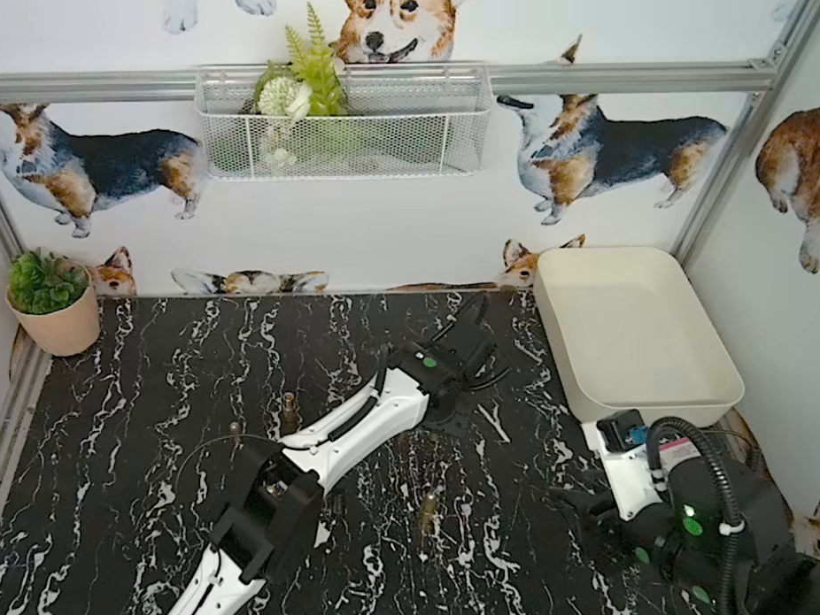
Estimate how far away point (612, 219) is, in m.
1.163
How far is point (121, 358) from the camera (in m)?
1.152
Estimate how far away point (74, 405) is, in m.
1.087
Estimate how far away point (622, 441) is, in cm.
57.6
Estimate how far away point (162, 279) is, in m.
1.257
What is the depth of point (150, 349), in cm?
116.9
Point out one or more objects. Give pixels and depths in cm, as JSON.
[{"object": "potted green plant", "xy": [53, 298], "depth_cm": 105.6}, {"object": "white wire basket", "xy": [316, 120], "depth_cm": 85.7}, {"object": "green fern with white flower", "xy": [313, 84], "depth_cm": 83.3}]
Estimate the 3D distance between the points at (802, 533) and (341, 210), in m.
0.844
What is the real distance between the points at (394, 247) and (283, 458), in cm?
66.2
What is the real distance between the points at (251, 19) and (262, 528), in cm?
66.8
